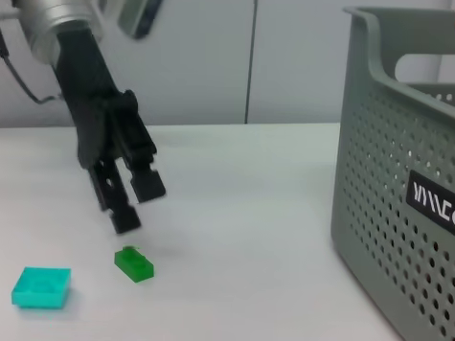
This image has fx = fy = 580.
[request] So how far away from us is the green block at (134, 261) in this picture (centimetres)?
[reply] The green block at (134, 261) appears at a camera distance of 43 centimetres.
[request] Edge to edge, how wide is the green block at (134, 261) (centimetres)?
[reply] Edge to edge, the green block at (134, 261) spans 2 centimetres.
